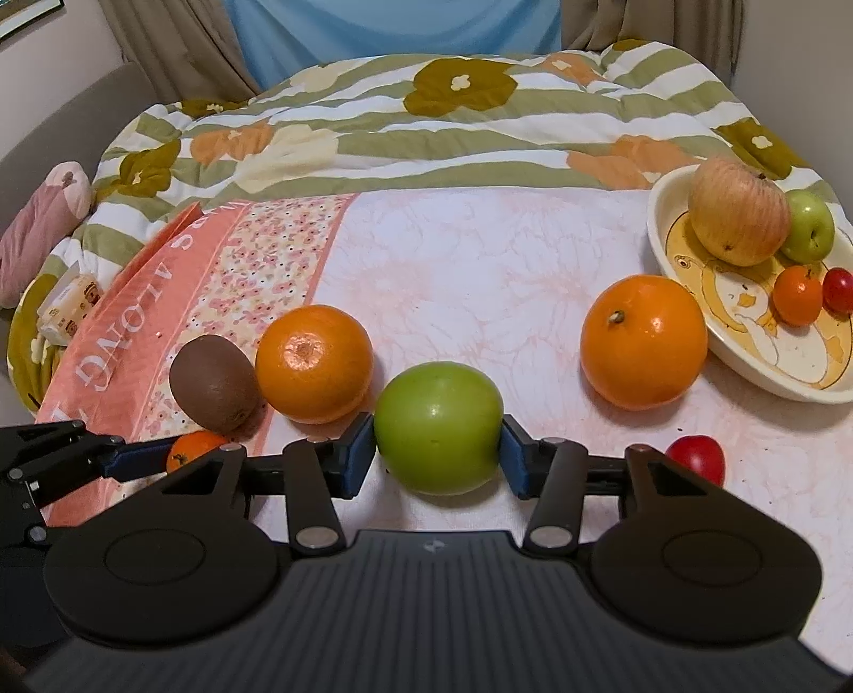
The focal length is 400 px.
> If this image were projected onto a see-through screen, is the small red fruit at pixel <700, 453> on the left or right for viewers behind the screen?
Left
> Sorting the green apple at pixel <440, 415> and the small red fruit at pixel <700, 453> by pixel x in descending order, which comes first, the small red fruit at pixel <700, 453> or the green apple?
The small red fruit
